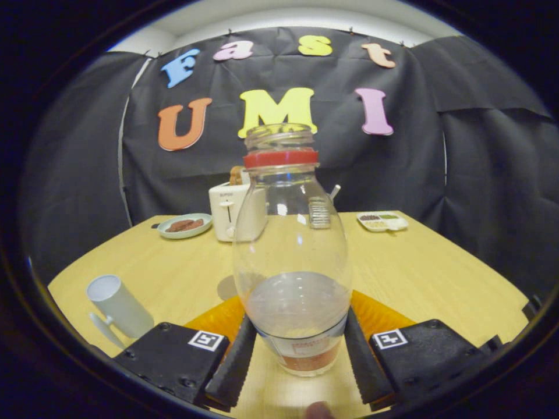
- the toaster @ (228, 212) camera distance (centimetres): 49
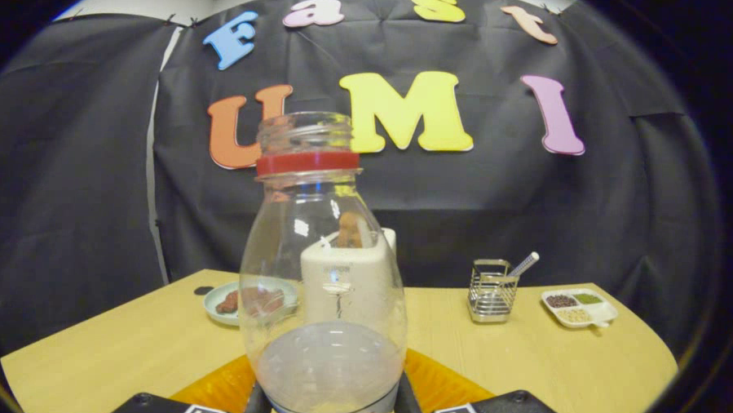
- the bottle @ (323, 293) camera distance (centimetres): 8
